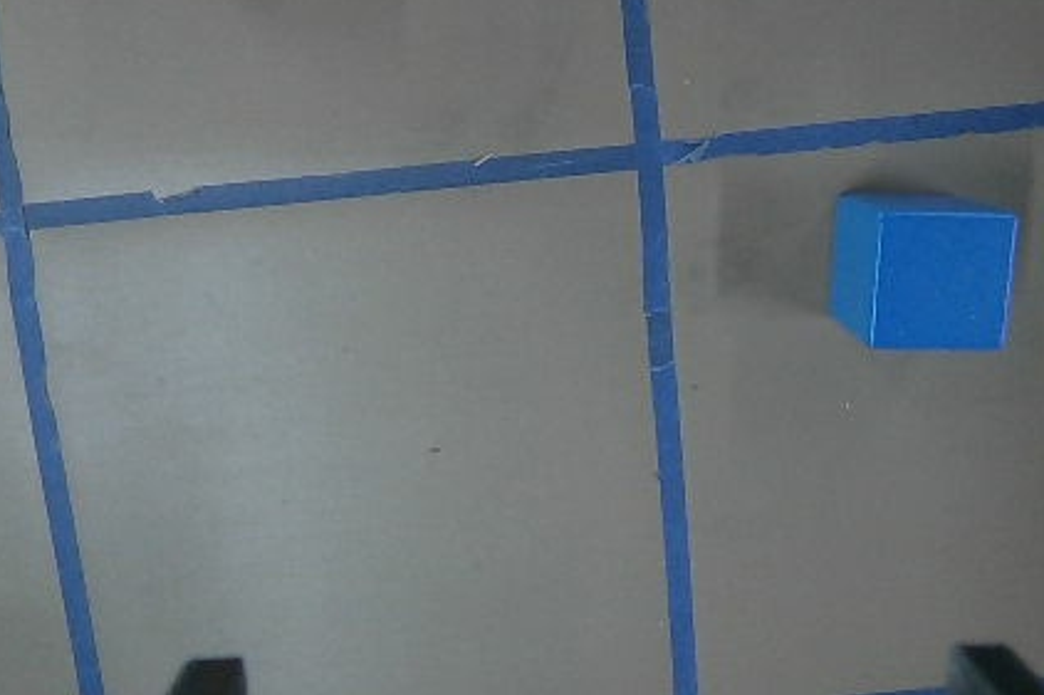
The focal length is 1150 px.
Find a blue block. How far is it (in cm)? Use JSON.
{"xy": [926, 263], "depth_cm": 39.7}
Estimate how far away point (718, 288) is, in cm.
44.9
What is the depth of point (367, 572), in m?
0.470
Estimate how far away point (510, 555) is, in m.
0.469
